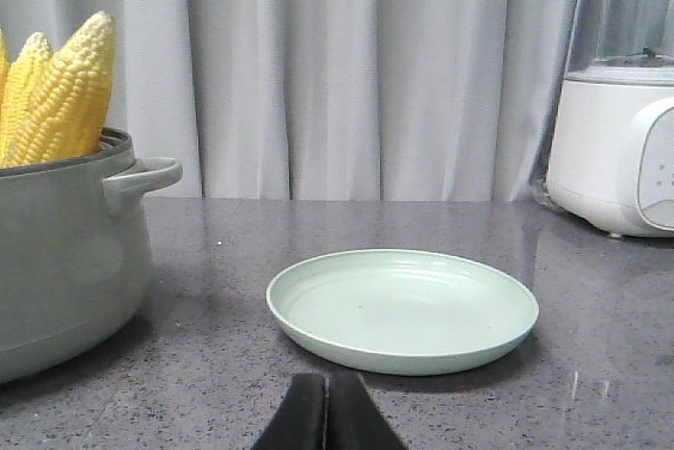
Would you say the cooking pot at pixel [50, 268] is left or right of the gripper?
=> Easy: left.
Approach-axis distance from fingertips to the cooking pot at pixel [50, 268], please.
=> Approximately 22.2 cm.
